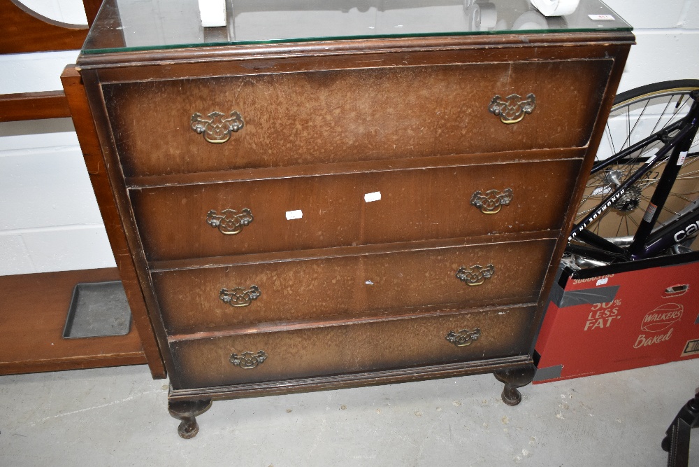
Operator: How long is the second drawer located at (350,208) from one end to the other (cm)?
Robot: 74 centimetres.
Operator: So how long's the dark wood molding located at (348,47) (cm)?
Robot: 82 centimetres.
Operator: Can you estimate how long the third drawer located at (352,286) is (cm)?
Robot: 71 centimetres.
Operator: Quick one: the top drawer located at (350,115) or the bottom drawer located at (351,349), which is farther out from the camera?
Robot: The bottom drawer.
Operator: How long is it, the top drawer located at (350,115) (cm)?
Robot: 76 centimetres.
Operator: What length does the bottom drawer located at (351,349) have (cm)?
Robot: 69 centimetres.
Operator: Estimate the real-world distance between the third drawer located at (352,286) and the top drawer located at (350,115). (in cm)
Robot: 35 centimetres.
